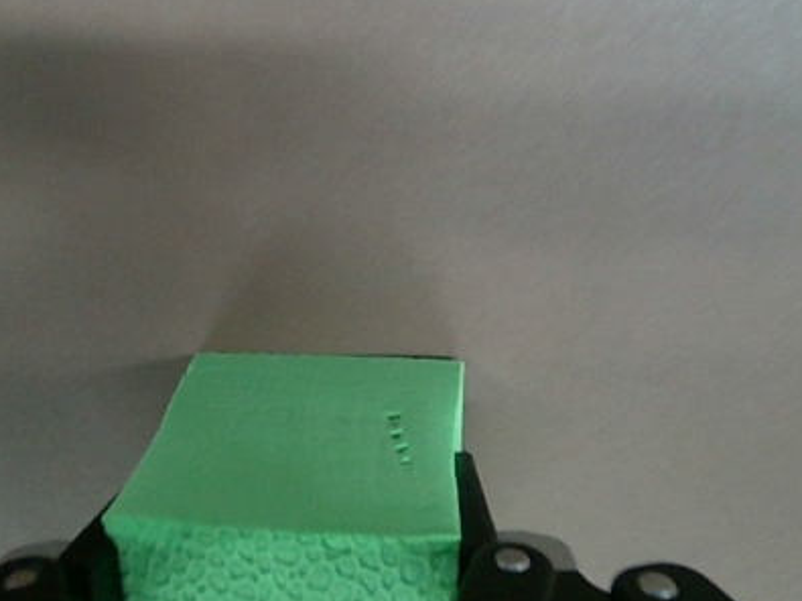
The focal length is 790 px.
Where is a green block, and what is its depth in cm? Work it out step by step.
Position in the image: (281, 526)
Edges: (104, 519), (457, 527)
Apparent span = √((457 - 104)² + (527 - 519)²) = 353 px
Physical span ≈ 5.7 cm
Distance from the camera = focal length · physical span / apparent span = 790 · 5.7 / 353 = 12.8 cm
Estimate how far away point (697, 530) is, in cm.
18.4
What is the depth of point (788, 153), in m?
0.163
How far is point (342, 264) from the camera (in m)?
0.171
